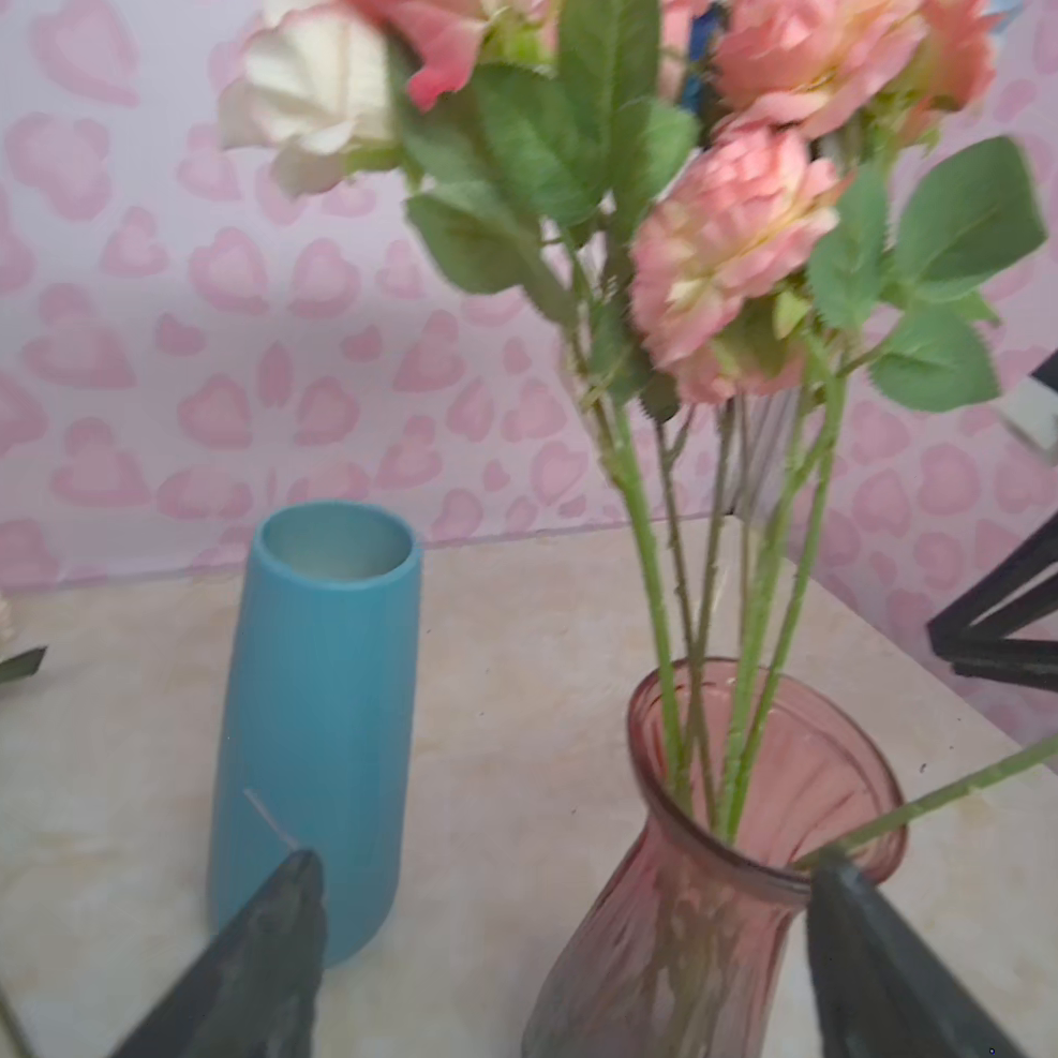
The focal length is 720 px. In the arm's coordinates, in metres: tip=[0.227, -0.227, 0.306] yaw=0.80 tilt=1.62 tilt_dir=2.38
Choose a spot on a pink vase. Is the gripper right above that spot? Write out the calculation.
Pink vase: at (655, 1000)
Spot straight below the gripper: below the image
Offset right in the image ≈ 0.082 m
Offset up in the image ≈ 0.111 m
Image right, in the arm's axes = (cos(yaw), sin(yaw)) = (cos(0.80), sin(0.80)) = (0.697, 0.717)
Image up, in the arm's axes = (-sin(yaw), cos(yaw)) = (-0.717, 0.697)
Move = offset right * image right + offset up * image up = 0.082 * (0.697, 0.717) + 0.111 * (-0.717, 0.697) = (-0.022, 0.136) m
New position = tip + move = (0.227, -0.227) + (-0.022, 0.136) = (0.205, -0.091) m
Distance to move = sqrt((-0.022)^2 + 0.136^2) = 0.138 m
Lined up (within 0.02 m)? 0.138 >= 0.02, so no
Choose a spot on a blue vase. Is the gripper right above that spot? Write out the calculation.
Blue vase: at (312, 755)
Spot straight below the gripper: below the image
Offset right in the image ≈ -0.068 m
Offset up in the image ≈ 0.171 m
Image right, in the arm's axes = (cos(yaw), sin(yaw)) = (cos(0.80), sin(0.80)) = (0.697, 0.717)
Image up, in the arm's axes = (-sin(yaw), cos(yaw)) = (-0.717, 0.697)
Move = offset right * image right + offset up * image up = -0.068 * (0.697, 0.717) + 0.171 * (-0.717, 0.697) = (-0.170, 0.070) m
New position = tip + move = (0.227, -0.227) + (-0.170, 0.070) = (0.057, -0.157) m
Distance to move = sqrt((-0.170)^2 + 0.070^2) = 0.184 m
Lined up (within 0.02 m)? 0.184 >= 0.02, so no
